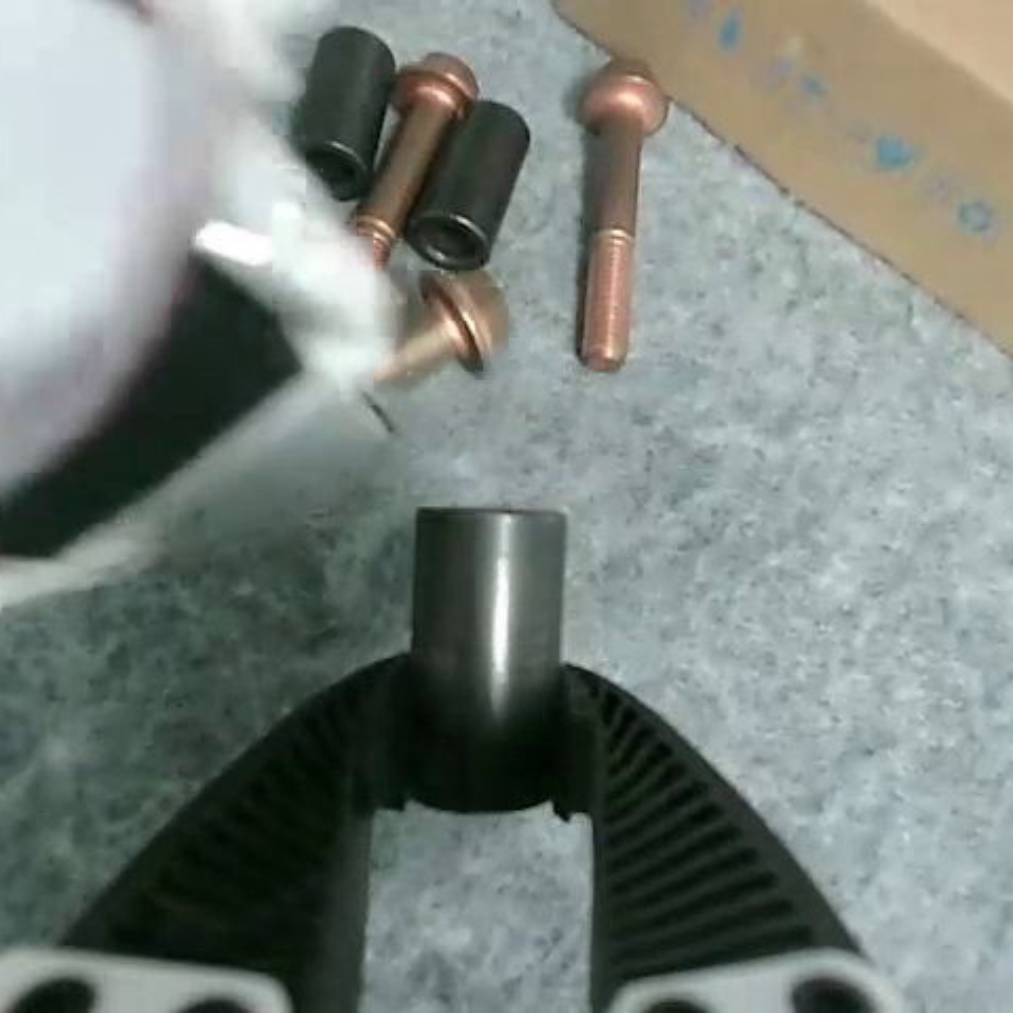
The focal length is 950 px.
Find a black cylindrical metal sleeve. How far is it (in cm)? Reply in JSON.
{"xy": [459, 212], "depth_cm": 18.7}
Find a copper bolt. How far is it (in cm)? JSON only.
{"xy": [623, 106], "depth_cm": 21.1}
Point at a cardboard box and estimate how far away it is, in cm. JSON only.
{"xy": [914, 121], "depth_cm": 19.1}
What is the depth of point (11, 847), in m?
0.15
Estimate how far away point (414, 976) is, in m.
0.15
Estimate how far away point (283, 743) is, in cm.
10.3
